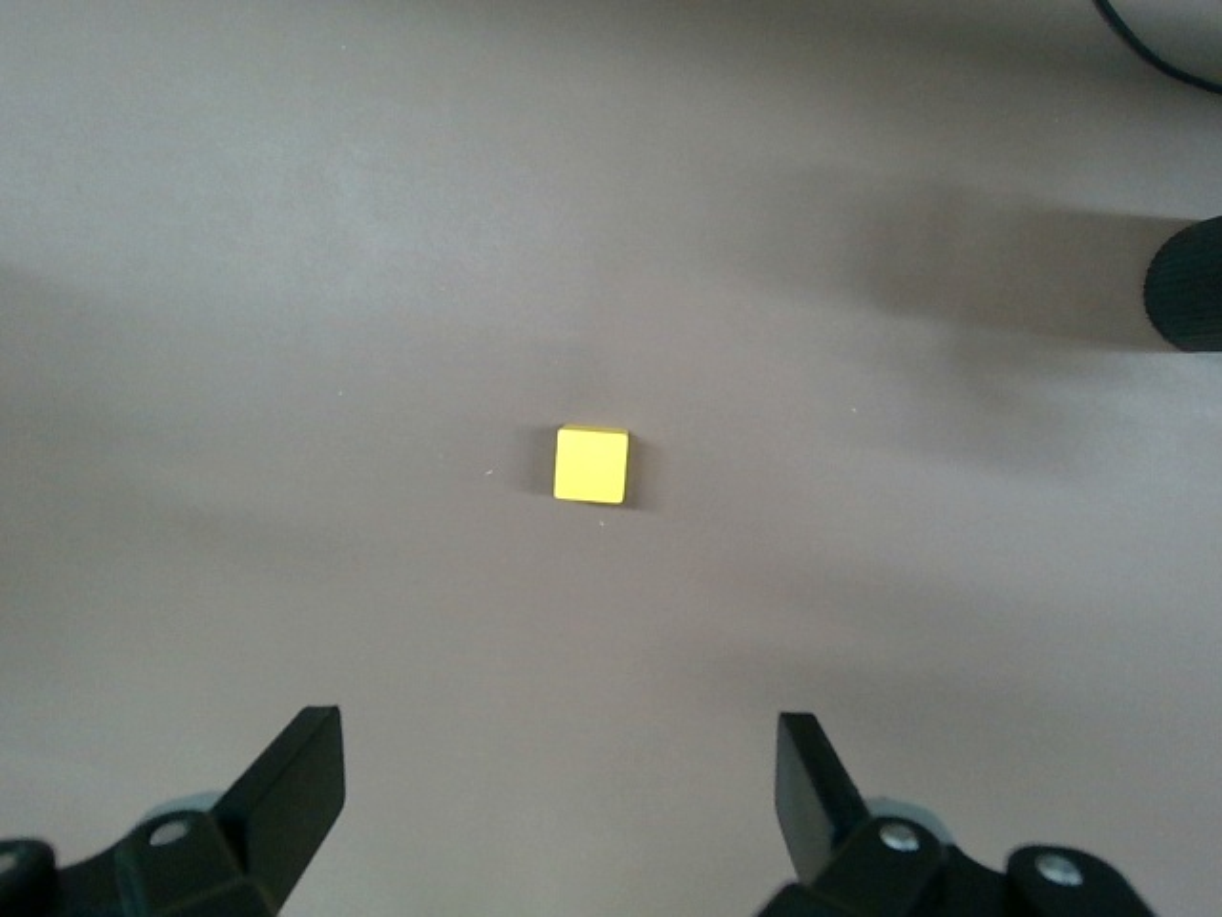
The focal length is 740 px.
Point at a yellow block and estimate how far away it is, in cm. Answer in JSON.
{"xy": [592, 453], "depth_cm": 52.8}
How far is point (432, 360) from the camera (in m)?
0.566
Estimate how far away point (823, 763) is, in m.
0.125
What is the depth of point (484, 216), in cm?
55.2
